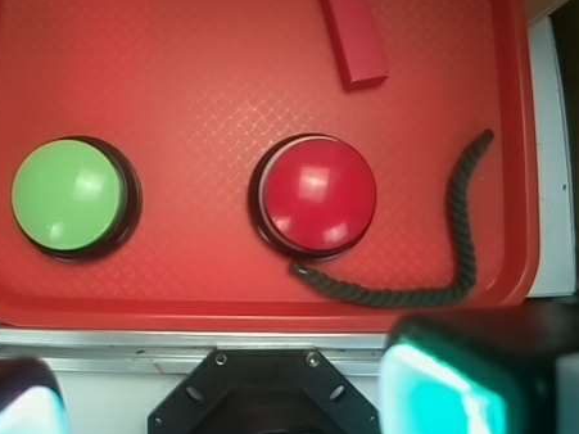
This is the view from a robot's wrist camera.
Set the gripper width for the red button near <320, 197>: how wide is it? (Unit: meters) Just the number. 0.08
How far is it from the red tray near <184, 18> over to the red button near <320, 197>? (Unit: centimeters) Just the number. 16
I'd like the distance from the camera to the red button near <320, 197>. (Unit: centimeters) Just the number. 25
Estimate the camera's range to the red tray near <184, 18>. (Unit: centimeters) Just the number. 30
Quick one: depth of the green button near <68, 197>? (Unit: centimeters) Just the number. 26
